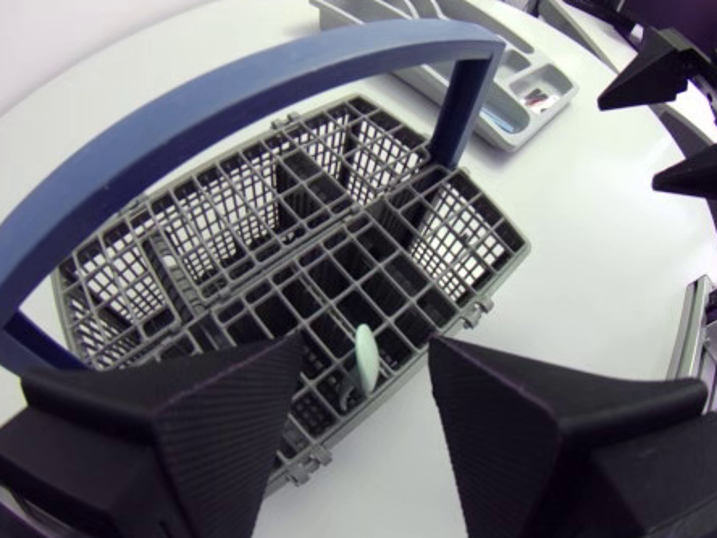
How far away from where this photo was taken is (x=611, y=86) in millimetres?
173

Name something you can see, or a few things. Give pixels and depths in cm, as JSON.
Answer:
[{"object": "pale green utensil handle", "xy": [365, 356], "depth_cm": 12.0}]

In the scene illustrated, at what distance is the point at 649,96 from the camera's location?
17.3cm

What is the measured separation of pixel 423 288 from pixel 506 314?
0.173 meters

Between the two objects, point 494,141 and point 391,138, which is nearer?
point 391,138

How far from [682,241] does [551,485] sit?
0.590m

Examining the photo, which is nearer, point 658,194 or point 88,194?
point 88,194

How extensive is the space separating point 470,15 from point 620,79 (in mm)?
481

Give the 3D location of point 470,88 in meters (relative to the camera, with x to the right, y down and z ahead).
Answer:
(0.051, -0.081, 0.145)

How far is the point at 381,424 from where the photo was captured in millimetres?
247

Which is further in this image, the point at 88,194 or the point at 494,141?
the point at 494,141

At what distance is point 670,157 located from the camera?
50.4 centimetres

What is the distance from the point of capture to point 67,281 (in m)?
0.144

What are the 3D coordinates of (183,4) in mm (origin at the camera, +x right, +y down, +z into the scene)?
(-315, -457, 463)

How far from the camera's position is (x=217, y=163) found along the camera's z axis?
0.177 m

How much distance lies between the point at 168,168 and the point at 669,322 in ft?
1.640

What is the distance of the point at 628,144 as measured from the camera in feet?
1.564

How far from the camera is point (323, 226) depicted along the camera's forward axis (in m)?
0.168
